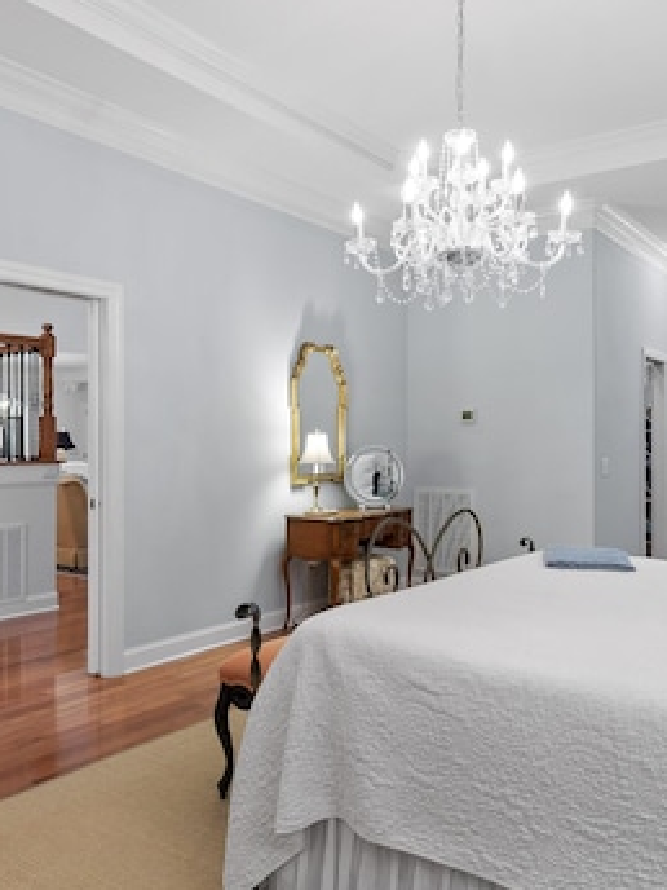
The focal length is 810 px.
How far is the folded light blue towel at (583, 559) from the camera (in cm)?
292.1
